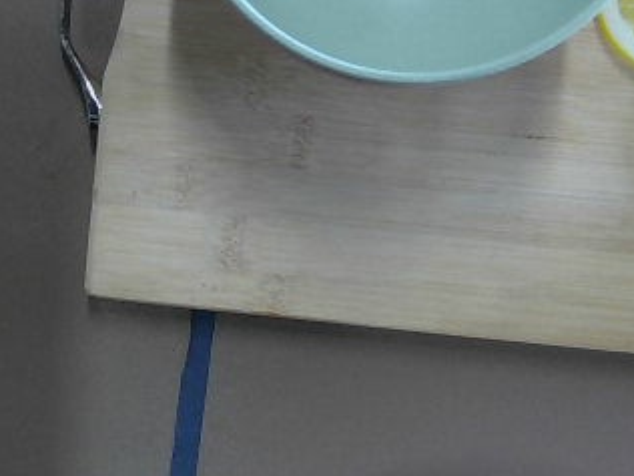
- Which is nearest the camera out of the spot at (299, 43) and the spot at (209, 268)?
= spot at (299, 43)
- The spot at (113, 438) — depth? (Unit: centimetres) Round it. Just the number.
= 34
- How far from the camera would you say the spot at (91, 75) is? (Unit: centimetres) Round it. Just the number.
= 33
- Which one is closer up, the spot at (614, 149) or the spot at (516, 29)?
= spot at (516, 29)
